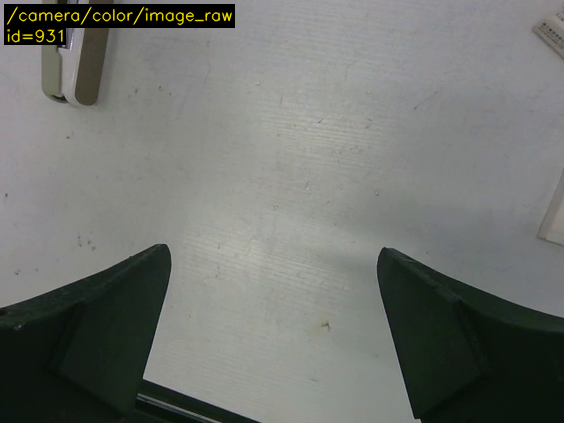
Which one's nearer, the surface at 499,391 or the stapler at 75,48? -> surface at 499,391
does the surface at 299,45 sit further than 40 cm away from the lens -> no
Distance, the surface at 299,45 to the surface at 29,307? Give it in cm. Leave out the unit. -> 25.4
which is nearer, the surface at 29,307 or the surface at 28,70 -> surface at 29,307
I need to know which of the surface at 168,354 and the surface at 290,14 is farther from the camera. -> surface at 168,354
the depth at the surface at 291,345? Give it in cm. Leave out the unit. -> 29.4
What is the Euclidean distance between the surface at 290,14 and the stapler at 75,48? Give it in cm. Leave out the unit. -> 18.1
